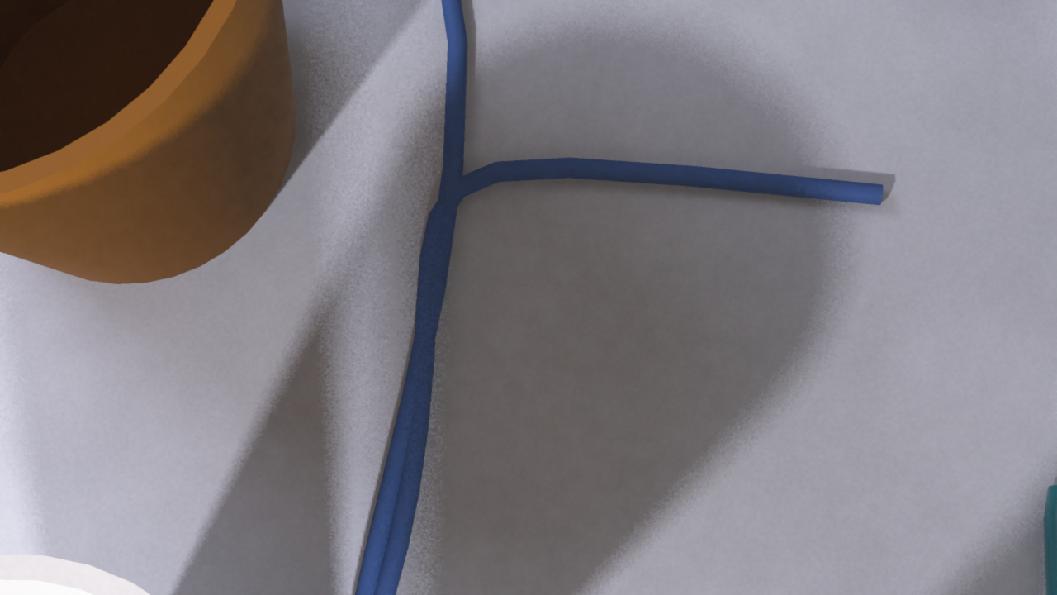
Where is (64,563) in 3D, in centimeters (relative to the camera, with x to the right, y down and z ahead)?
(-5.5, 3.1, 19.3)

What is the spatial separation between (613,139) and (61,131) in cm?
10.7

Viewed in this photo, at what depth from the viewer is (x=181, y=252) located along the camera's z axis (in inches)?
11.60

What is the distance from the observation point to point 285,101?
292mm

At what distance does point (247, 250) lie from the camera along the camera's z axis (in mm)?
314

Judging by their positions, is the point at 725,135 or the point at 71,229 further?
the point at 725,135

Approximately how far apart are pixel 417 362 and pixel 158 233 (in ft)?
0.183

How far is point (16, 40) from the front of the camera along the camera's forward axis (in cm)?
32.1

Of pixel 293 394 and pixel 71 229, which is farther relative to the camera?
pixel 293 394

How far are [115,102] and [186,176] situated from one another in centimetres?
7.2

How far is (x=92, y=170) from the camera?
0.734 ft

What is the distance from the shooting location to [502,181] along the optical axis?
0.313 meters

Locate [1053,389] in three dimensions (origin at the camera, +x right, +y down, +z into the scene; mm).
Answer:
(97, 17, 300)

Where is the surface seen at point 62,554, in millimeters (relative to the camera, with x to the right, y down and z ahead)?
(-86, 47, 301)

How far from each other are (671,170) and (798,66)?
0.034 metres

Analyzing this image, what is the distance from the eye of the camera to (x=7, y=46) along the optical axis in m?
0.320

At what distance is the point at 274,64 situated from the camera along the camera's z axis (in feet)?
0.876

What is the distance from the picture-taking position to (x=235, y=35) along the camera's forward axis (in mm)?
230

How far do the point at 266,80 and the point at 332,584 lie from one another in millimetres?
94

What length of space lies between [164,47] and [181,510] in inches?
3.57

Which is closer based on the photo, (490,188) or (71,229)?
(71,229)
